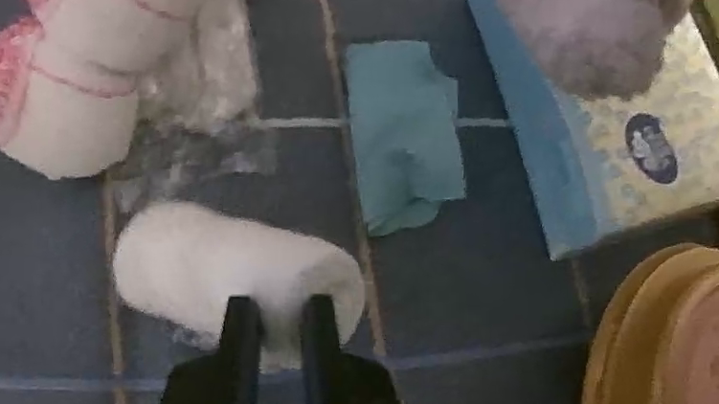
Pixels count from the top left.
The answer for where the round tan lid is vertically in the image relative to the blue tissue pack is down.
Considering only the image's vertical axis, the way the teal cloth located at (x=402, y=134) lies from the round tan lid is up.
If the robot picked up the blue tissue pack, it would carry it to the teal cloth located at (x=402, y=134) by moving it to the left in the frame.
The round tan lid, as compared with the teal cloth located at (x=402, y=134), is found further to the right in the image.
